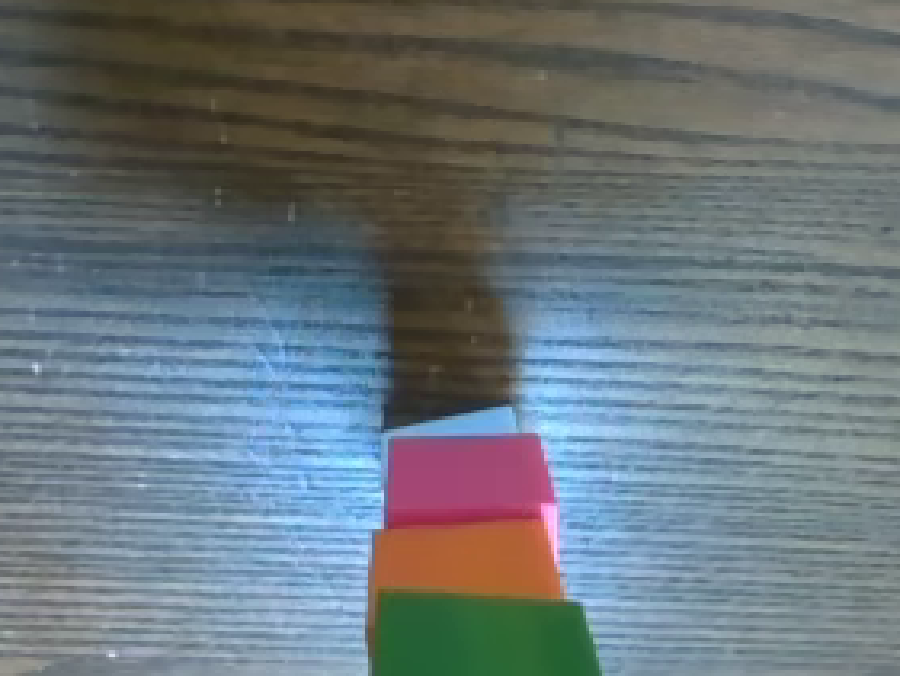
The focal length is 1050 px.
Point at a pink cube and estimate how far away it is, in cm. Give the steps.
Pixel: (462, 478)
Edges: (385, 496), (555, 496)
Size in pixels = 555 − 385 = 170 px
Physical size ≈ 2.6 cm
Distance = focal length × physical size ÷ size in pixels = 1050 × 2.6 ÷ 170 = 16.1 cm
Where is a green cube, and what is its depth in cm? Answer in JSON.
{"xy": [485, 658], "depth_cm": 11.5}
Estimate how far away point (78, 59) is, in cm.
17.4
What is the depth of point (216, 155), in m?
0.181
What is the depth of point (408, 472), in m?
0.167
